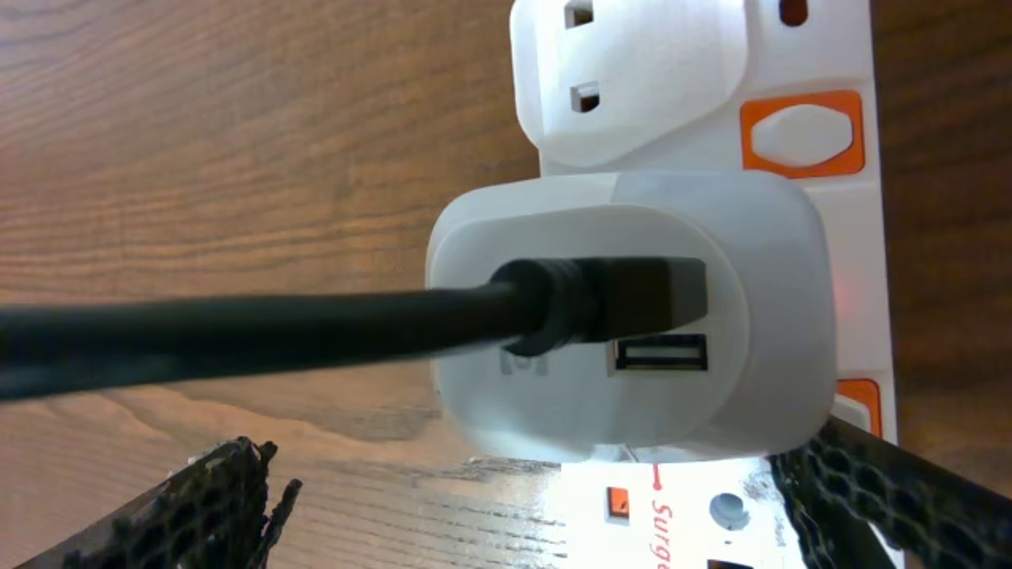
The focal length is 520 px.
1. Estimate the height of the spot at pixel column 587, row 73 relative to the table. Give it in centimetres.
3.0 cm.
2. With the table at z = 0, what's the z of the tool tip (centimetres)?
5.2 cm.
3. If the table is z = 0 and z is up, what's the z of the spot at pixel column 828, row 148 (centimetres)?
2.3 cm.
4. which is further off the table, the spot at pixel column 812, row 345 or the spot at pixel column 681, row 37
The spot at pixel column 812, row 345.
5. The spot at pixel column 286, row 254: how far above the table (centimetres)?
0.0 cm.
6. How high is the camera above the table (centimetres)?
13.5 cm.
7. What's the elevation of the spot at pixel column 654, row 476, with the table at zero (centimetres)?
2.6 cm.
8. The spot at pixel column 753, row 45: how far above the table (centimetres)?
2.8 cm.
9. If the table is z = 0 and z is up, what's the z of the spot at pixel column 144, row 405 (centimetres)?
0.0 cm.
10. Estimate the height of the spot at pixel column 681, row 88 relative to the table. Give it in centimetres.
3.0 cm.
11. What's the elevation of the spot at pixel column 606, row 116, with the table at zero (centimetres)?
3.0 cm.
